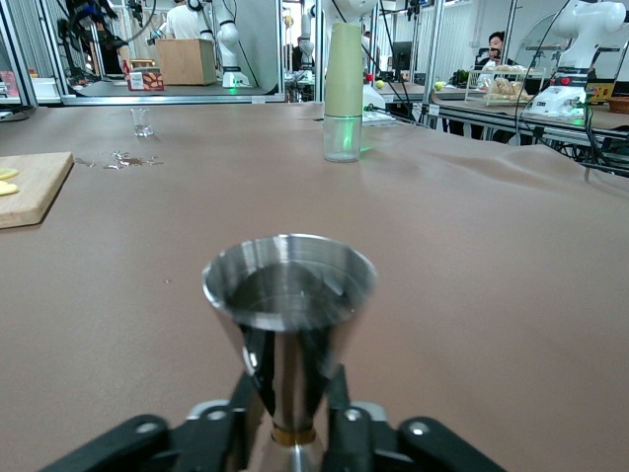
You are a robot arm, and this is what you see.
Locate the jigger with one point.

(290, 295)

